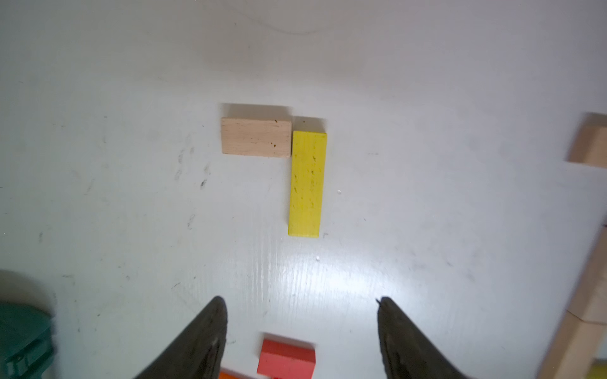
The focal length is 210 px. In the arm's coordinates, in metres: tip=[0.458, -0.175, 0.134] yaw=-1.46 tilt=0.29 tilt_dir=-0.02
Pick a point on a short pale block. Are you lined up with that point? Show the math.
Short pale block: at (256, 137)
Where the gripper would land: (298, 227)
Offset right in the picture: about -0.034 m
Offset up in the picture: about 0.075 m
Picture right, in the arm's axes = (cos(yaw), sin(yaw)) = (cos(-1.46), sin(-1.46)) = (0.111, -0.994)
Picture up, in the arm's axes = (-sin(yaw), cos(yaw)) = (0.994, 0.111)
Move = offset right * picture right + offset up * picture up = -0.034 * (0.111, -0.994) + 0.075 * (0.994, 0.111) = (0.071, 0.042) m
Target = tip + move = (0.458, -0.175) + (0.071, 0.042) = (0.529, -0.133) m
Length of the move = sqrt(0.071^2 + 0.042^2) = 0.082 m
Lined up (within 0.02 m)? 0.082 >= 0.02, so no
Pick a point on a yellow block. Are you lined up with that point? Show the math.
Yellow block: at (307, 183)
Where the gripper would land: (298, 227)
Offset right in the picture: about 0.008 m
Offset up in the picture: about 0.038 m
Picture right, in the arm's axes = (cos(yaw), sin(yaw)) = (cos(-1.46), sin(-1.46)) = (0.111, -0.994)
Picture up, in the arm's axes = (-sin(yaw), cos(yaw)) = (0.994, 0.111)
Move = offset right * picture right + offset up * picture up = 0.008 * (0.111, -0.994) + 0.038 * (0.994, 0.111) = (0.039, -0.004) m
Target = tip + move = (0.458, -0.175) + (0.039, -0.004) = (0.497, -0.179) m
Length of the move = sqrt(0.039^2 + (-0.004)^2) = 0.039 m
Lined up (within 0.02 m)? 0.039 >= 0.02, so no
